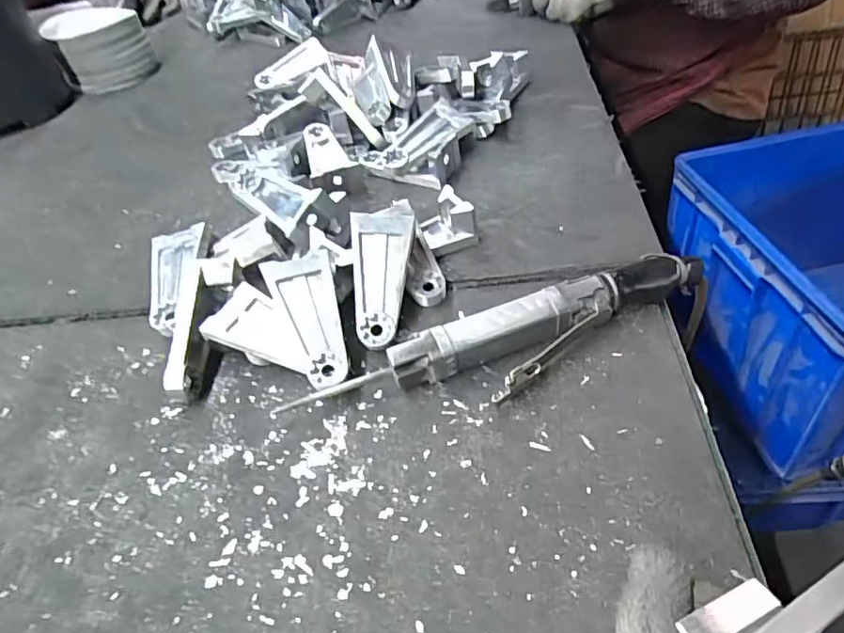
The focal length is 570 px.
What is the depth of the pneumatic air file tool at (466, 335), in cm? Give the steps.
Edges: (272, 413), (705, 289)
Physical size across the line of sight ≈ 28.3 cm
Size in pixels = √((705 − 272)² + (413 − 289)²) = 450 px
Distance = focal length × physical size / size in pixels = 570 × 28.3 / 450 = 35.8 cm
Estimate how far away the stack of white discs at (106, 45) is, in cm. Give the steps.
Edges: (41, 37), (149, 37)
Physical size across the line of sight ≈ 14.8 cm
Size in pixels = 149 − 41 = 108 px
Distance = focal length × physical size / size in pixels = 570 × 14.8 / 108 = 78.1 cm
